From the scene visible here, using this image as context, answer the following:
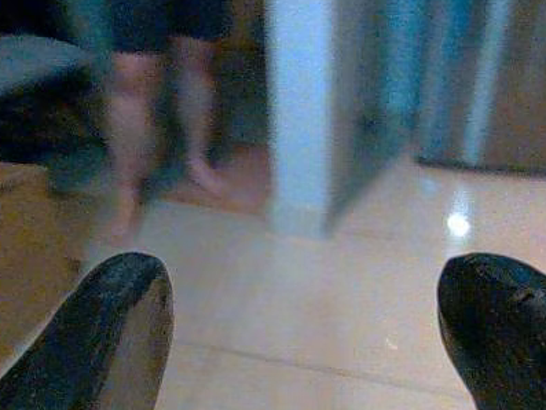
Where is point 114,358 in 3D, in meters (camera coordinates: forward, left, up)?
(0.073, 0.021, -0.020)

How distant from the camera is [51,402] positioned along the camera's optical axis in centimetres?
6.0

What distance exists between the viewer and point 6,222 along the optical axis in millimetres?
1044

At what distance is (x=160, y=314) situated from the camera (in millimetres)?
92

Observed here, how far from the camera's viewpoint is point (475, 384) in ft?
0.304

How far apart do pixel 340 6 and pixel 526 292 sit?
4.120ft

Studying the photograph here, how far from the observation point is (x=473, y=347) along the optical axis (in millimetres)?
88

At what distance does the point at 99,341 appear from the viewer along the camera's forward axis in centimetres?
7.0

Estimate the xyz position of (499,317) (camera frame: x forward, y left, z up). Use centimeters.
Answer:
(8.0, -3.2, -1.6)

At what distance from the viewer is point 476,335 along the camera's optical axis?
0.087 m

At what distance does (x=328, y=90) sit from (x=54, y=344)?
1248 mm

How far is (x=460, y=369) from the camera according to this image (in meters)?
0.104

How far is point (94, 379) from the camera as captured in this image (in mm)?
66

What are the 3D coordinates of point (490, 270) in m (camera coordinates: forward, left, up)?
(0.088, -0.034, -0.010)
